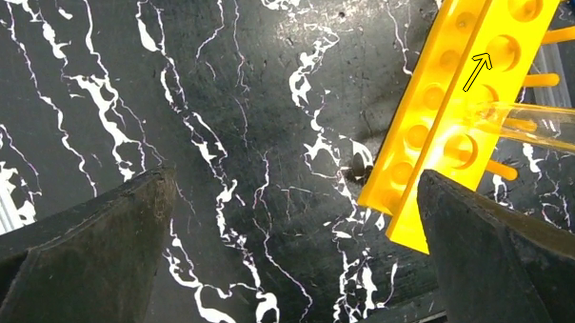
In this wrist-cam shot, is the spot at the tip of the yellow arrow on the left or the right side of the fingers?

Right

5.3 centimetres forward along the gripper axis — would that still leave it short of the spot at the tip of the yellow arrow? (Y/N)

Y

